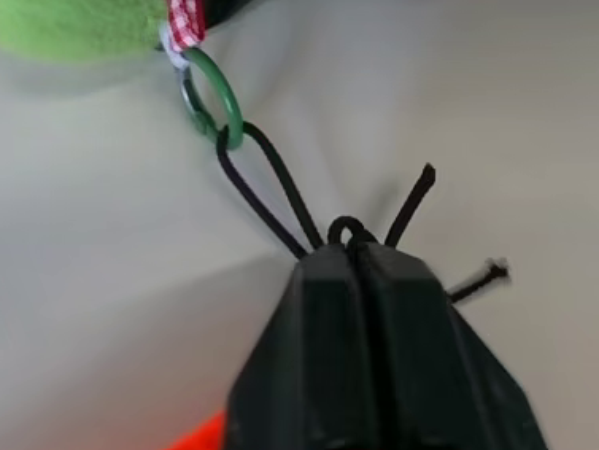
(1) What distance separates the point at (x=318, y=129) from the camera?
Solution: 131 mm.
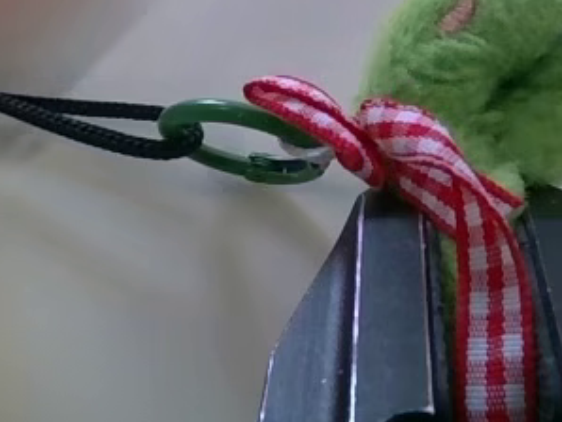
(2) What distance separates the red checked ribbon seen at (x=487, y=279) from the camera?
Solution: 64 mm.
